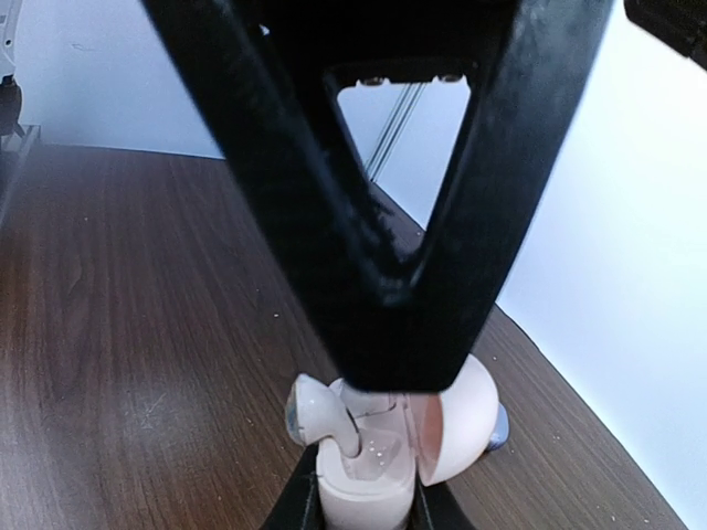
Q1. In this picture, how far from the camera is pixel (485, 349)? A rough figure will do.
A1. 49cm

Q2. In this picture, how far from the camera is pixel (63, 437)? A rough figure will do.
A2. 18cm

Q3. In this picture, how far from the camera is pixel (593, 485)? A rough figure will do.
A3. 35cm

Q4. In this picture, how far from the camera is pixel (519, 277)? A rough figure will do.
A4. 62cm

